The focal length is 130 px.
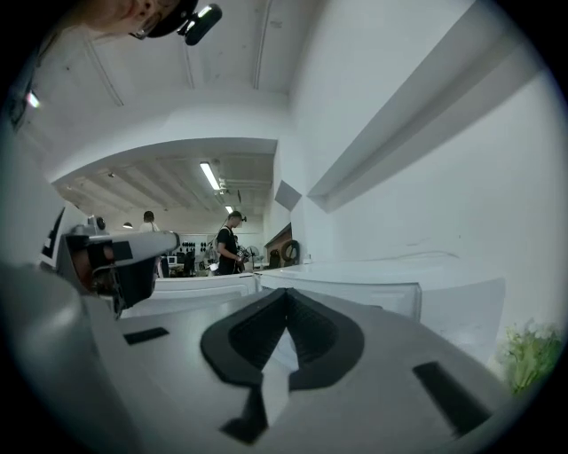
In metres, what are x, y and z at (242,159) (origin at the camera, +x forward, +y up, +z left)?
(2.812, 1.466, 0.965)

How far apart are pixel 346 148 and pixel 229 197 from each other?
4.182 meters

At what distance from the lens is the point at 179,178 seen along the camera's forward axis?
3.533 metres

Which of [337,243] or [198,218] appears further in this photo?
[198,218]

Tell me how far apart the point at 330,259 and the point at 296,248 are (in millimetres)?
295

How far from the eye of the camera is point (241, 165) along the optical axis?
3.042m

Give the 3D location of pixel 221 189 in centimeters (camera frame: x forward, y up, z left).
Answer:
(342.7, 93.5, 175.2)

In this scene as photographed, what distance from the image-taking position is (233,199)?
4394mm

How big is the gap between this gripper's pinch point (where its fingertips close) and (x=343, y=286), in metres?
0.120

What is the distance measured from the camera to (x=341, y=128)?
0.520 metres

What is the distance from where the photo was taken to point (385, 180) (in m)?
0.486

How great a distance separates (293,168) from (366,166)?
59.1cm

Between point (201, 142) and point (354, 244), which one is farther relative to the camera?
point (201, 142)

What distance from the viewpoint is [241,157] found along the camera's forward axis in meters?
2.693

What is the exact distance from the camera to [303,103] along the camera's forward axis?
921 millimetres

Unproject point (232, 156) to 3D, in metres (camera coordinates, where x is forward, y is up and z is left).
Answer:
(2.637, 1.461, 1.156)

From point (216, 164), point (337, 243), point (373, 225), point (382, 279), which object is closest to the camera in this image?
point (382, 279)

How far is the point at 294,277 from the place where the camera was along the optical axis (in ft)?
0.797

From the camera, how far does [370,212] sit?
0.587 m

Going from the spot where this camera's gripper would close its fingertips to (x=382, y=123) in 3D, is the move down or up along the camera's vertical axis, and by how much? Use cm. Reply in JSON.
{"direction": "up", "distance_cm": 41.5}

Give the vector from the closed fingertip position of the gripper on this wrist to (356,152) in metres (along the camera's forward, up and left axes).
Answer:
(0.422, 0.375, -0.334)

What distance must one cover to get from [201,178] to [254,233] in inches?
120.88

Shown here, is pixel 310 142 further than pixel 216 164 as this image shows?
No

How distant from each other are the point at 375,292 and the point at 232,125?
1595 millimetres

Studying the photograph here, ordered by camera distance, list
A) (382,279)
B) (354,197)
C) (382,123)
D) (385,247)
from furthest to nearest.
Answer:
1. (354,197)
2. (385,247)
3. (382,123)
4. (382,279)

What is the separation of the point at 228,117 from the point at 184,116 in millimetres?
540

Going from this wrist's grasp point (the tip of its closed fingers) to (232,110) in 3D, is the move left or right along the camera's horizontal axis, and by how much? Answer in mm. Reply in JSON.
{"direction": "left", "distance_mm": 568}
